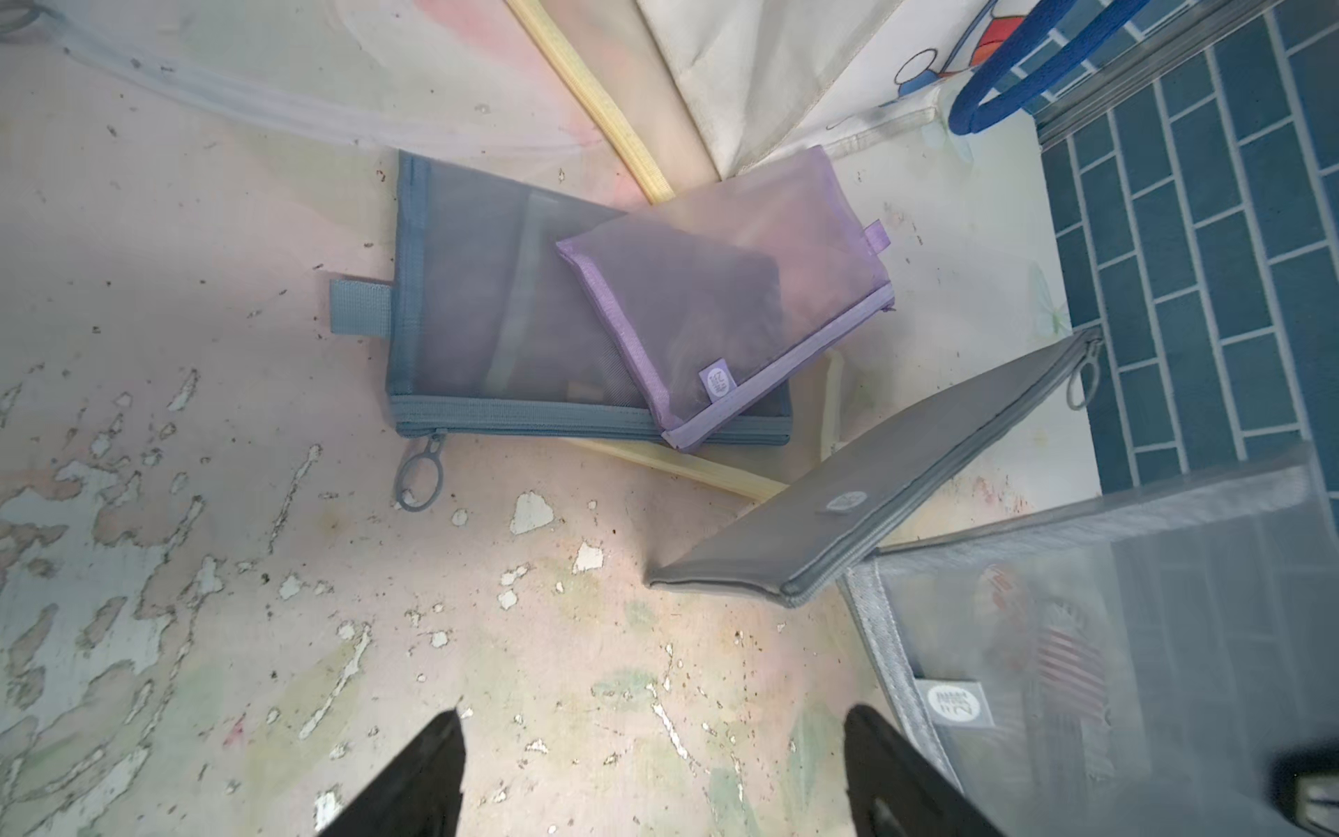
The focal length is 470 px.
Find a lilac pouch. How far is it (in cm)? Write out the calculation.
Pixel: (727, 280)
Endpoints: (694, 191), (794, 372)
Apparent span = √((794 − 694)² + (372 − 191)²) = 207 px
Actual span ≈ 12.4 cm
Distance = focal length × actual span ÷ apparent span = 470 × 12.4 ÷ 207 = 28.2 cm
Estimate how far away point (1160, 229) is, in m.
0.554
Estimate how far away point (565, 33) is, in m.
0.276
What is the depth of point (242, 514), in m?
0.176
